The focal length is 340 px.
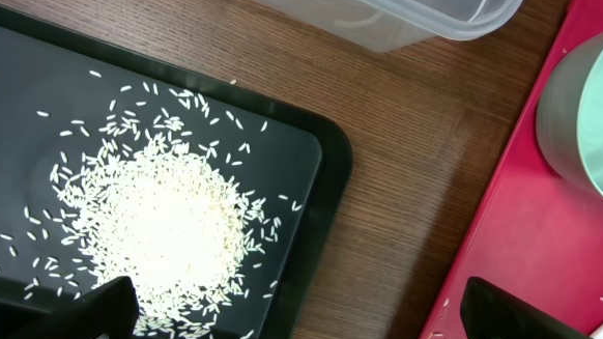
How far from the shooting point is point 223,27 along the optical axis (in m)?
0.202

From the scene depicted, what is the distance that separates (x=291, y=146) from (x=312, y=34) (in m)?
0.069

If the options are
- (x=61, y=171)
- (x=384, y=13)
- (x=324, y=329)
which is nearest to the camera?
(x=384, y=13)

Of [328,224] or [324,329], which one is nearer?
[328,224]

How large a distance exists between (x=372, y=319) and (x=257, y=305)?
0.084 metres

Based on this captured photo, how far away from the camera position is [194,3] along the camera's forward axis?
19.8 cm

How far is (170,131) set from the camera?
0.668ft

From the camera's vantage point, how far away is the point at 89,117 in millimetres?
198

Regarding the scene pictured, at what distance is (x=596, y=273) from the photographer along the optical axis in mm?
249

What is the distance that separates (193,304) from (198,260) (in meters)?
0.032

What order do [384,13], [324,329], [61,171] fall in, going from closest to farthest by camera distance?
[384,13] < [61,171] < [324,329]

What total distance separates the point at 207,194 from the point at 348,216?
93 mm

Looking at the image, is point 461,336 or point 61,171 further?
point 461,336

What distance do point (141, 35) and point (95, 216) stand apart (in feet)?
0.372

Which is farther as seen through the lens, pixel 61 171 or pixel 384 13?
pixel 61 171

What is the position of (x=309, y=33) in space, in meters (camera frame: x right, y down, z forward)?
(0.005, -0.083, 0.206)

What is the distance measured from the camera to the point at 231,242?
21.8cm

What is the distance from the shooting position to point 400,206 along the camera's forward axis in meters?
0.229

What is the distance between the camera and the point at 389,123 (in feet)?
0.720

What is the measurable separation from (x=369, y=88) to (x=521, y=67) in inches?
4.11

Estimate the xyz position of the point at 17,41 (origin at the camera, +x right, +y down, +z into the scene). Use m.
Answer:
(-0.160, -0.072, 0.189)

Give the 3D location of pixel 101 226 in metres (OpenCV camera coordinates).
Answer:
(-0.126, 0.036, 0.209)

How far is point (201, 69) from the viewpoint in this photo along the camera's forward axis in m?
0.204
